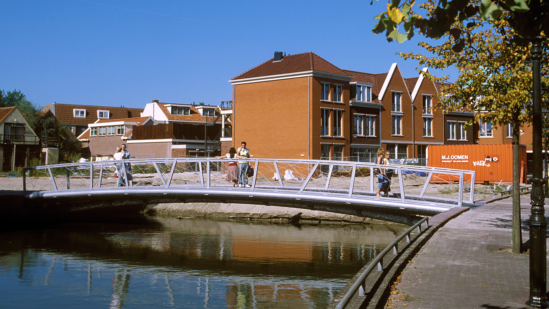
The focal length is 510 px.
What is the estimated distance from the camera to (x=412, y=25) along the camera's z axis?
3.69 m

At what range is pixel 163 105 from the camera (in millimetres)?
71721

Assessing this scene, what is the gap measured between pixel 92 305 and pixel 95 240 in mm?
9898

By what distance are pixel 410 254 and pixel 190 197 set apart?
1069 cm

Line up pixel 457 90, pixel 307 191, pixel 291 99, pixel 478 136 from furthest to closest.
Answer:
pixel 478 136 > pixel 291 99 > pixel 307 191 > pixel 457 90

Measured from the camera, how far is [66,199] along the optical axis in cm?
2102

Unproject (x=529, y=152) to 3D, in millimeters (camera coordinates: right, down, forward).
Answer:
(28451, -266, 57101)

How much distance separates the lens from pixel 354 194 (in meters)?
16.9

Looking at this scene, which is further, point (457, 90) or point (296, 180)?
point (296, 180)

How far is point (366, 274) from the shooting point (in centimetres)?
600

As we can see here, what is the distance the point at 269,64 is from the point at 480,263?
39740 mm

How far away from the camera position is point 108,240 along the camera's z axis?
781 inches

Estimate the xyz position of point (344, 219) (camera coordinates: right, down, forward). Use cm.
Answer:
(324, 300, 2358)

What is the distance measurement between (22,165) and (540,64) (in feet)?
202

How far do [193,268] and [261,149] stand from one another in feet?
101

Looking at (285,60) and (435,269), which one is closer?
(435,269)

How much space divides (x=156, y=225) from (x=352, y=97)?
90.6ft

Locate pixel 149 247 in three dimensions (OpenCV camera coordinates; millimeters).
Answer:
(-4391, 3255, 17855)

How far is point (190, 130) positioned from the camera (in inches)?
2230

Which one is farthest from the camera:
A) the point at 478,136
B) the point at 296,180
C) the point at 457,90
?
the point at 478,136

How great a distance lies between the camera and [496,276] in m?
7.70

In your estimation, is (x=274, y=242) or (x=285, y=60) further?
(x=285, y=60)

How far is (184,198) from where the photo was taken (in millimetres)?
18506
